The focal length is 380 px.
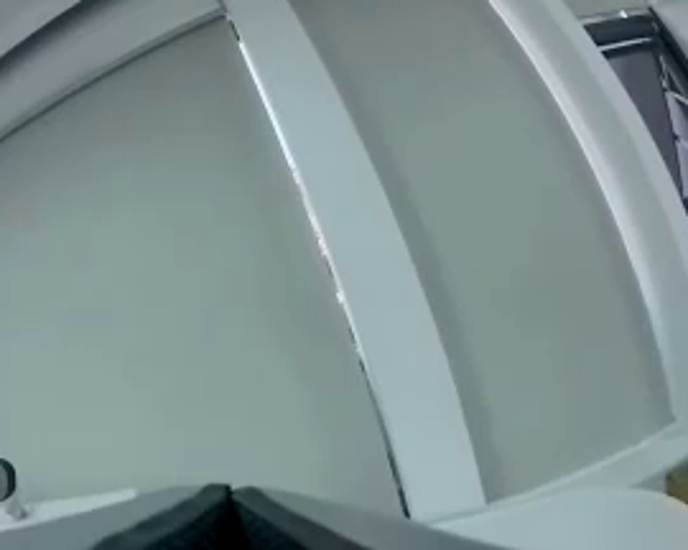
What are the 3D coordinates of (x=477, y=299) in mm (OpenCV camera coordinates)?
(441, 76, 1309)

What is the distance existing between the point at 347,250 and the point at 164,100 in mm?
1028

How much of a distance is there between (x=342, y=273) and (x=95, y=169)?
1137 millimetres

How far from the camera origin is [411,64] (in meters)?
1.452

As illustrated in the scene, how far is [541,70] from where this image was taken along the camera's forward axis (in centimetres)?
144.2

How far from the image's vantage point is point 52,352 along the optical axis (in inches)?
48.52

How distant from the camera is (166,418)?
121.4 centimetres

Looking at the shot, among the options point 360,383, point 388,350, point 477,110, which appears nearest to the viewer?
point 388,350

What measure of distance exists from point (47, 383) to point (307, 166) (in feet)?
4.362

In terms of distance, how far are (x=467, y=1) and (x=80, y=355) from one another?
216.9 cm

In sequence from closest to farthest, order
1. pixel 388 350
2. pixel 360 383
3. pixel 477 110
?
pixel 388 350
pixel 360 383
pixel 477 110

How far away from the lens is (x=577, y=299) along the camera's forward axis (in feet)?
4.309

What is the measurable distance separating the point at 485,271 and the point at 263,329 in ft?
2.505

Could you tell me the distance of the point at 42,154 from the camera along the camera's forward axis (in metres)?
1.381

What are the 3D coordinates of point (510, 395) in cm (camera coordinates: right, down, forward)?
(55.8, 38.1, 125.9)

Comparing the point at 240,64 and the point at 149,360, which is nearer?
the point at 149,360

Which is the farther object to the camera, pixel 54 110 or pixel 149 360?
pixel 54 110

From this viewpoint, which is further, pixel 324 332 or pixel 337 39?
pixel 337 39

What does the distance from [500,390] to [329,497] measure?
657 millimetres

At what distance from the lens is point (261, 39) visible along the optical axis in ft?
4.240

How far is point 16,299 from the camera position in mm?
1265

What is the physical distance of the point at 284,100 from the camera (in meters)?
1.245

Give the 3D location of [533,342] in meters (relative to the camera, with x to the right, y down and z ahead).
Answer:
(0.634, 0.212, 1.288)
